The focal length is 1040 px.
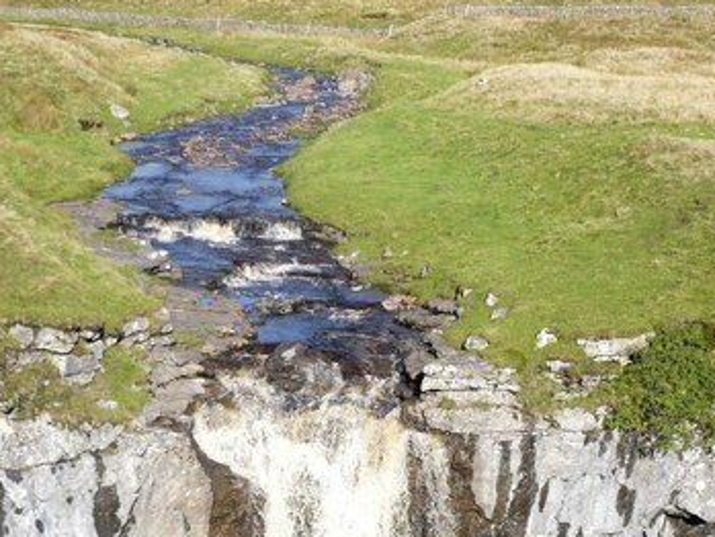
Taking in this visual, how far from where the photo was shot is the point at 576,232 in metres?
32.9

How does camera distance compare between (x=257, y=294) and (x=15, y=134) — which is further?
(x=15, y=134)

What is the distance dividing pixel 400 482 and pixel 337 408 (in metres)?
2.20

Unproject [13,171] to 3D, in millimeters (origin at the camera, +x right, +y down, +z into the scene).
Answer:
(-13472, -3773, 41077)

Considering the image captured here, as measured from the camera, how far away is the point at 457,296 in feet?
97.5

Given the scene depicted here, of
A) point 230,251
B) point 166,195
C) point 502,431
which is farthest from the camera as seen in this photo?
point 166,195

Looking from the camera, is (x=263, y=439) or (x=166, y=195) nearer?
(x=263, y=439)

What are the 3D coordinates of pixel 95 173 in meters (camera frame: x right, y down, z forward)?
(-10.64, -3.83, 42.58)

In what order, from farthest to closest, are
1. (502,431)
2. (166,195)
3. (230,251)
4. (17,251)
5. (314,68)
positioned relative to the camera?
1. (314,68)
2. (166,195)
3. (230,251)
4. (17,251)
5. (502,431)

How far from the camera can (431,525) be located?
22811 mm

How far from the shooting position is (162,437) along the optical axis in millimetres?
21561

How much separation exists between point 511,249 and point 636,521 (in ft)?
37.0

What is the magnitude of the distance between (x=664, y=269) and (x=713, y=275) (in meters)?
1.40

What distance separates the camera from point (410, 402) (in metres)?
23.4

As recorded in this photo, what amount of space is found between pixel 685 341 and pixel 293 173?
74.9 feet

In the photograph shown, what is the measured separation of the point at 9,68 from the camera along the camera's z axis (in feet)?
174

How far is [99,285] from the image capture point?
26.5 metres

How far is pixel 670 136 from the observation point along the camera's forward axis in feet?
135

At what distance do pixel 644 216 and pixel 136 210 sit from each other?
1770 cm

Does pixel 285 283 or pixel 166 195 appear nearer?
pixel 285 283

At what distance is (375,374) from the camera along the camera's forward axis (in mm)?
24562

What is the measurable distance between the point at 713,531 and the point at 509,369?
19.9 ft

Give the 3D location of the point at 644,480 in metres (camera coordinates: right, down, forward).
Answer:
(6.43, 4.75, 22.92)
